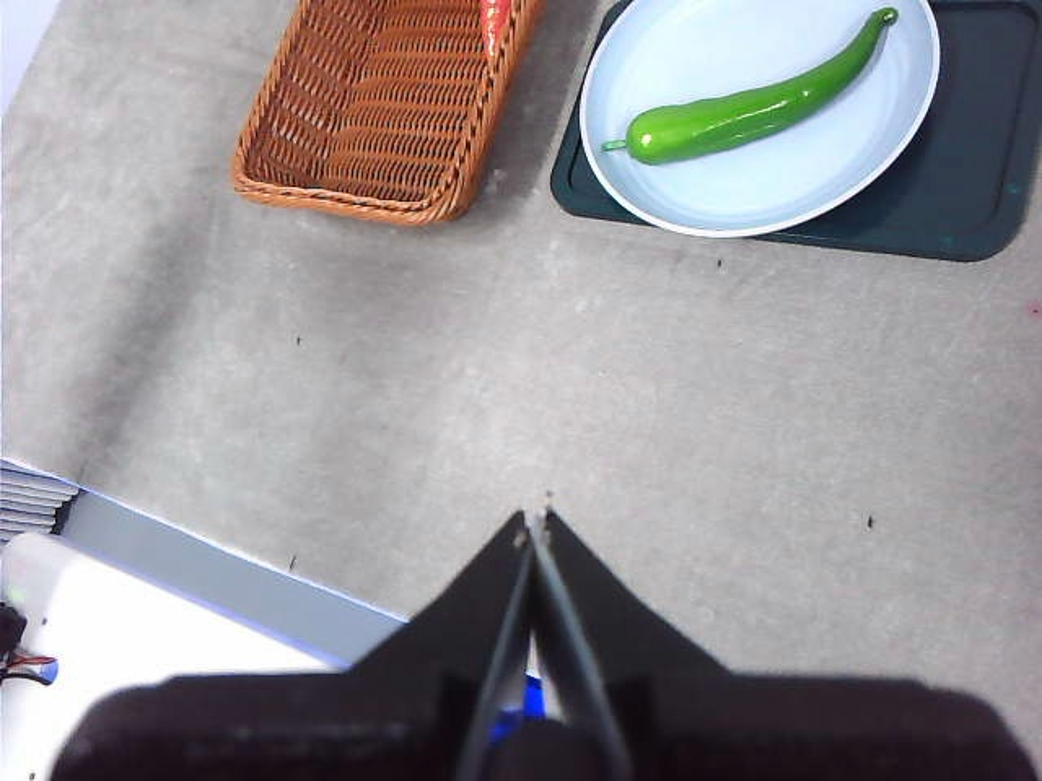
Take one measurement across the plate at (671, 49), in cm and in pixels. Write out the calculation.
Real span ≈ 19.0 cm
Edge pixels: (580, 118), (922, 118)
Apparent span = 922 - 580 = 342 px
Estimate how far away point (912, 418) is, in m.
0.370
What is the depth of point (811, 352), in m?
0.398
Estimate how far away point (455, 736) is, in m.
0.065
